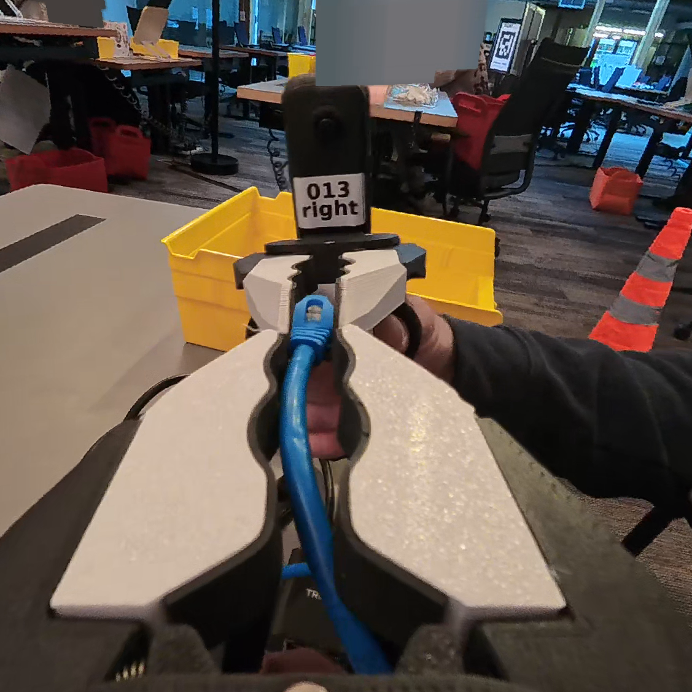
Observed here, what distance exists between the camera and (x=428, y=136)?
174.6 centimetres

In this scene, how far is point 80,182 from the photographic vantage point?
2.589 metres

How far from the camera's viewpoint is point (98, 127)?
3.298 meters

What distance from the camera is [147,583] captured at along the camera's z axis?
0.202 feet

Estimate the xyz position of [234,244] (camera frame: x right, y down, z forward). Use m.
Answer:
(-0.130, -0.112, 0.549)

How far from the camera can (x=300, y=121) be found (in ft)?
0.853

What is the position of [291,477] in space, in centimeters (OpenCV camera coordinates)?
(-1.1, 2.5, 9.1)

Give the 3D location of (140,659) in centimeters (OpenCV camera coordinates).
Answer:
(-2.6, 3.9, 5.7)

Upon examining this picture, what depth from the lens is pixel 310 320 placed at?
0.144m

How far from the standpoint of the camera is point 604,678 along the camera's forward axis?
0.184ft

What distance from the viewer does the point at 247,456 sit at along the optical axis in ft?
0.273

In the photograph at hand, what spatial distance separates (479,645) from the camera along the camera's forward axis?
6.0 cm
